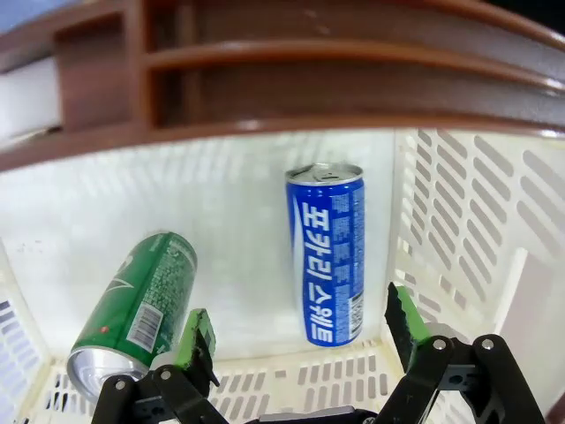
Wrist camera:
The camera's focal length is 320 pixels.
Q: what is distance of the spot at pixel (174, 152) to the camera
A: approx. 0.216 meters
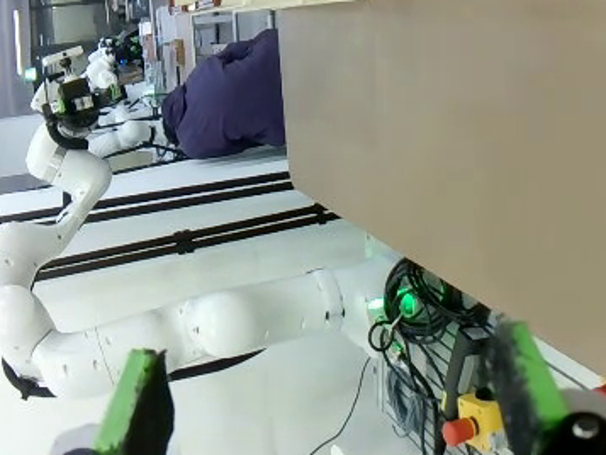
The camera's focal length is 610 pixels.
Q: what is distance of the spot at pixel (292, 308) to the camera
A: approx. 1.024 meters
